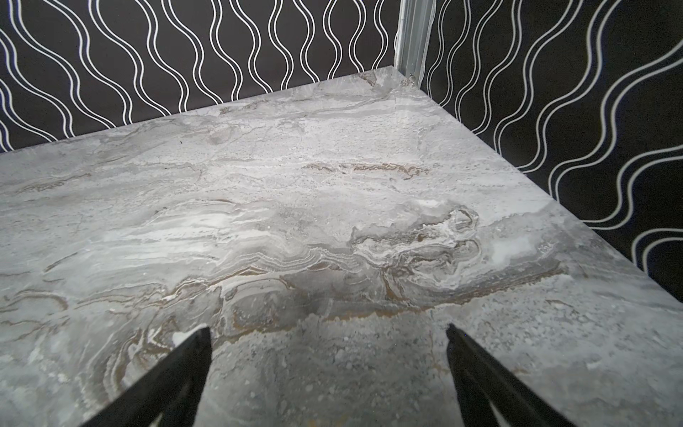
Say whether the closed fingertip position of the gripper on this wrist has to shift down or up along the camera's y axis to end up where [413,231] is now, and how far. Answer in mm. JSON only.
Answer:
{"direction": "up", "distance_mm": 34}

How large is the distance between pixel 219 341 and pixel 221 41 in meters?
0.400

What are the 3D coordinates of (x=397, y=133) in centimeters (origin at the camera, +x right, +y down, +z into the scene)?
(7.6, -8.0, 27.1)

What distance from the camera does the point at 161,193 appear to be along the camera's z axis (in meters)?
0.235

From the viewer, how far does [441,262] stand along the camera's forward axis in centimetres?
16.8

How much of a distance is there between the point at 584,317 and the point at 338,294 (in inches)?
5.72

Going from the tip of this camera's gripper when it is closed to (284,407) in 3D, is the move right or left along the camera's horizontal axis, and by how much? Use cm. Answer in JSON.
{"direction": "left", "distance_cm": 2.5}

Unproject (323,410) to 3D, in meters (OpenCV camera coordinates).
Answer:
(-0.004, 0.096, 0.122)

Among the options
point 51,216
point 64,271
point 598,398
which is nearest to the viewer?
point 598,398

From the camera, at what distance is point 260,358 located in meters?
0.140

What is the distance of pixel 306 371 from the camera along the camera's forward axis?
0.134 metres

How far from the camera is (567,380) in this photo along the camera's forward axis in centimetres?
12.3

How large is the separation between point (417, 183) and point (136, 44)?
42.6 centimetres

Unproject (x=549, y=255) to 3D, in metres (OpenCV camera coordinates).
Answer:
(0.153, 0.030, 0.166)

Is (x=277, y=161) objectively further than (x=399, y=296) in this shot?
Yes

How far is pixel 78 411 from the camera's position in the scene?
130 mm

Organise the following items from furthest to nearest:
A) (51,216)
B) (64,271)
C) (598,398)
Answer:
(51,216) > (64,271) > (598,398)

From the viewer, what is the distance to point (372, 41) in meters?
0.420

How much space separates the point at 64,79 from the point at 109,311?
0.368 meters

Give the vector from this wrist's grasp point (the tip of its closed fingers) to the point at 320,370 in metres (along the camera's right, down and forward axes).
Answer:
(-0.006, 0.034, 0.038)

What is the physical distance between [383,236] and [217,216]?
0.470 feet

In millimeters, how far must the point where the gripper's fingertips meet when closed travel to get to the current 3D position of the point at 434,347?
75

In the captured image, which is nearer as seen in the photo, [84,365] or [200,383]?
[200,383]

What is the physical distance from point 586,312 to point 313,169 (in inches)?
8.56

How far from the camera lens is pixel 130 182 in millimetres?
250

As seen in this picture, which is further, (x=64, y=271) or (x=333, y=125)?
(x=333, y=125)

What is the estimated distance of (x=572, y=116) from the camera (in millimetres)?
189
